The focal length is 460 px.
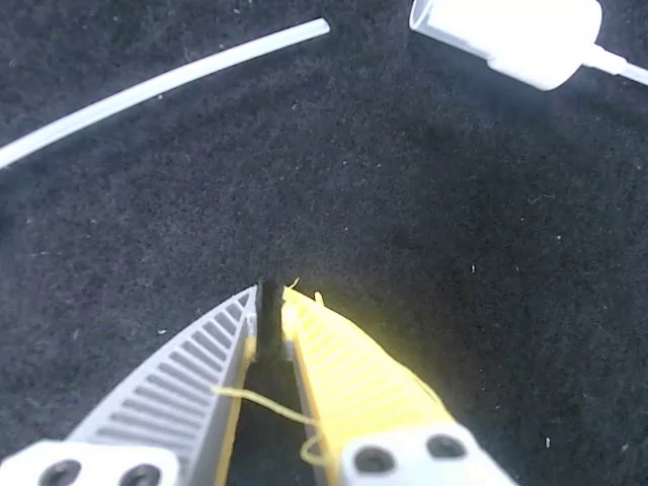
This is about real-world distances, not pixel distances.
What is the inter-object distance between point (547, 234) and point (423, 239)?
39 millimetres

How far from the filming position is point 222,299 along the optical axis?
12.2cm

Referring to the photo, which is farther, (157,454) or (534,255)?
(534,255)

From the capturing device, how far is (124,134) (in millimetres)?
117

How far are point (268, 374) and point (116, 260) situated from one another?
4.9cm

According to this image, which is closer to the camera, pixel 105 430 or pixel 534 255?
pixel 105 430

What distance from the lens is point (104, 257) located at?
0.12m

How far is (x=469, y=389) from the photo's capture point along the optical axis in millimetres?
135

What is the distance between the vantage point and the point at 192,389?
3.36 inches

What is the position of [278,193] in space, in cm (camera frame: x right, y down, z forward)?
(-0.9, -1.1, 12.4)

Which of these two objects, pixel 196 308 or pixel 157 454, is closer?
pixel 157 454

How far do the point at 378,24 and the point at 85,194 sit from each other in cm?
8.9

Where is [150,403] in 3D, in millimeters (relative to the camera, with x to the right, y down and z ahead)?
(-28, 29, 81)

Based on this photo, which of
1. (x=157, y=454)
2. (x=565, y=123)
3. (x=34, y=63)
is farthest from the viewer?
(x=565, y=123)

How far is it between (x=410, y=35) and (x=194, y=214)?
7.7 centimetres

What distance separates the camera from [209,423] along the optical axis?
0.08m

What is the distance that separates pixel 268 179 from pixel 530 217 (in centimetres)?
7.8

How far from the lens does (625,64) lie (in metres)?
0.14

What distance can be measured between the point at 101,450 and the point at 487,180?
0.12 metres

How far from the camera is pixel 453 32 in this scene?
0.394 ft

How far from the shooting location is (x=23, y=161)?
0.11m

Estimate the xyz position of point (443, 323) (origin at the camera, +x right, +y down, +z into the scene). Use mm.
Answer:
(38, 25, 133)

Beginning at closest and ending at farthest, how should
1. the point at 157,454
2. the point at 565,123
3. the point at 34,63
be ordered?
the point at 157,454, the point at 34,63, the point at 565,123
